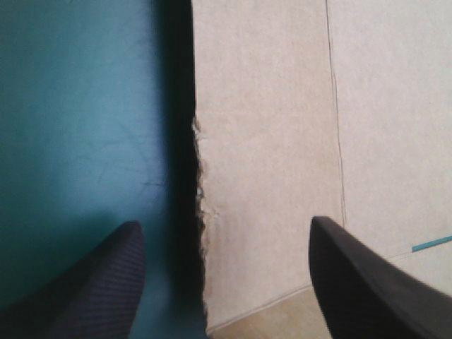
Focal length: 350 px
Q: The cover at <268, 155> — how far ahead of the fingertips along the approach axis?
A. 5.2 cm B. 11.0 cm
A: A. 5.2 cm
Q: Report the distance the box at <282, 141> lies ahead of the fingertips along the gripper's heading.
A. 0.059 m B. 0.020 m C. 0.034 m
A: A. 0.059 m
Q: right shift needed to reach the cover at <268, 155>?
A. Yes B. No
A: A. Yes
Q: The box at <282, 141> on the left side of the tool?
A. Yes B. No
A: B. No
